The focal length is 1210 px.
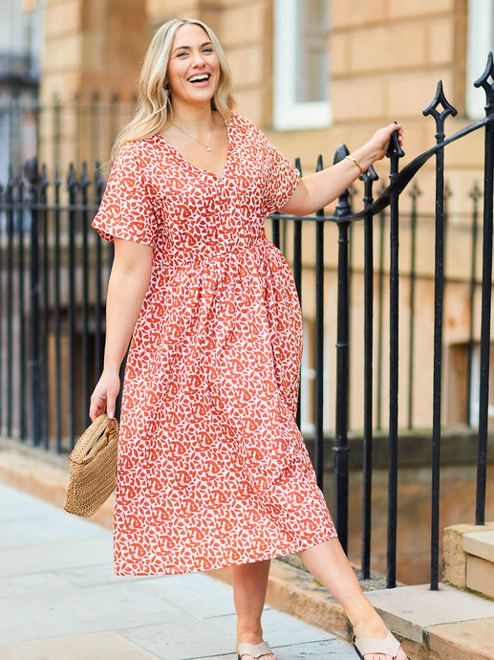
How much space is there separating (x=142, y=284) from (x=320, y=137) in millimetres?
7183

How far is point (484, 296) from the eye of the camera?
3.81 meters

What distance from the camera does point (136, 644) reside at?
3.94m

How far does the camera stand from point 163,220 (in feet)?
11.4

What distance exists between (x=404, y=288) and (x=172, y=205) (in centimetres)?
616

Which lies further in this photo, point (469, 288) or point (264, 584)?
point (469, 288)

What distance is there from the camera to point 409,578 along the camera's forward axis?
21.3ft

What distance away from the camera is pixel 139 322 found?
3545mm

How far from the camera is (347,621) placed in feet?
12.9

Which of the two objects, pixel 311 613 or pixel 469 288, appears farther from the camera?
pixel 469 288

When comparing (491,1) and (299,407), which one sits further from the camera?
(491,1)

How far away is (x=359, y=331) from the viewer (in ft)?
32.1

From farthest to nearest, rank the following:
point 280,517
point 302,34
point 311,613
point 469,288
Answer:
point 302,34 > point 469,288 > point 311,613 > point 280,517

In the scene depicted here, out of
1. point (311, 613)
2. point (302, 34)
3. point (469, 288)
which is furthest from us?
point (302, 34)

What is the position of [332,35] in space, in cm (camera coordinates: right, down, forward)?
(73, -251, 1035)

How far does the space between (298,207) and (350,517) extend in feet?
10.7

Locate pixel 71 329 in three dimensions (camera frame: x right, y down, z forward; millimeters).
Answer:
(-938, -3, 6427)

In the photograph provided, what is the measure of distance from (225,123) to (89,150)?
1220 cm

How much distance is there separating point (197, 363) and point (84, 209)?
283cm

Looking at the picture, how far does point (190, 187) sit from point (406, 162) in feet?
19.8

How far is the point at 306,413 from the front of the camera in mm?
10284

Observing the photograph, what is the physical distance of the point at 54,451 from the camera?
22.5ft

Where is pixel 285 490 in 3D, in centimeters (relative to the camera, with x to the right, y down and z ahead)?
(11, 46, 346)
